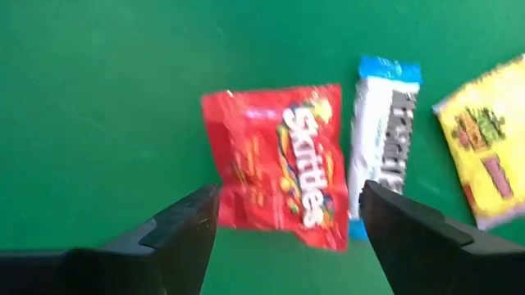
Query: Trimming a strip off just one side edge, which side, right or left, would you crop to cut out the slim white-and-blue packet @ (385, 135) but keep the red candy packet @ (275, 164)?
Result: right
Query: From the camera's perspective, is 'to the left of the slim white-and-blue packet @ (385, 135)' a wrong description of where the red candy packet @ (275, 164) is?
Result: no
